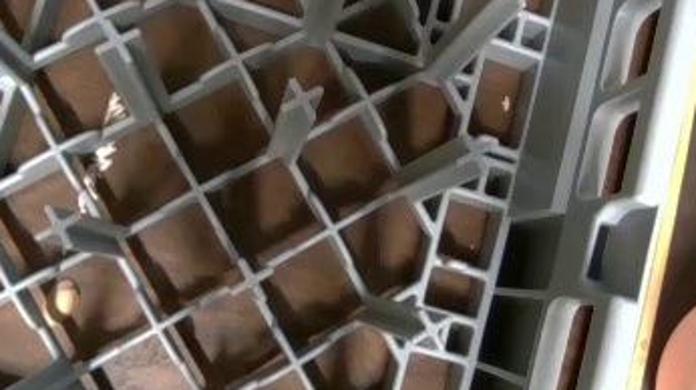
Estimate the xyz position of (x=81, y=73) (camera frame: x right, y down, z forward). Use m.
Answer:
(-0.107, -0.049, 0.265)

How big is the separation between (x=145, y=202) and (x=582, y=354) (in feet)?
0.568

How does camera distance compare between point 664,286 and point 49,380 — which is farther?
point 664,286

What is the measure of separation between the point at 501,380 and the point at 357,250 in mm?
78

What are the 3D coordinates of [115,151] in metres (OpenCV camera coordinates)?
(-0.093, -0.017, 0.261)

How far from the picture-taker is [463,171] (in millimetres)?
202

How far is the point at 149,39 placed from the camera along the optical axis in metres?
0.269

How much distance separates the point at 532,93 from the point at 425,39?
0.051 meters

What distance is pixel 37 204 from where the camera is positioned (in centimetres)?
25.6

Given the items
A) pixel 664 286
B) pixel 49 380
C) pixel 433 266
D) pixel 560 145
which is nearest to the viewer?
pixel 49 380

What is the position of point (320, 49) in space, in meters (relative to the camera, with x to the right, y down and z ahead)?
(-0.011, -0.060, 0.276)

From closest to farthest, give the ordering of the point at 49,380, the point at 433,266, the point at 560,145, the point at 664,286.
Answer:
the point at 49,380, the point at 560,145, the point at 433,266, the point at 664,286

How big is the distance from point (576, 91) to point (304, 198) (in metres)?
0.114

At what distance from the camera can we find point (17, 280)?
24.8cm

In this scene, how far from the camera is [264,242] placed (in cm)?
26.8

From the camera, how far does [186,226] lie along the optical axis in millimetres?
263

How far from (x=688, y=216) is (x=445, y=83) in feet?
0.434

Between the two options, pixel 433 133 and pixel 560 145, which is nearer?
pixel 560 145

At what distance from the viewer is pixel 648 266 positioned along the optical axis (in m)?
0.190

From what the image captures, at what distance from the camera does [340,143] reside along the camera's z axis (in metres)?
0.277

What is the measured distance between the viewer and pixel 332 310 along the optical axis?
270 millimetres
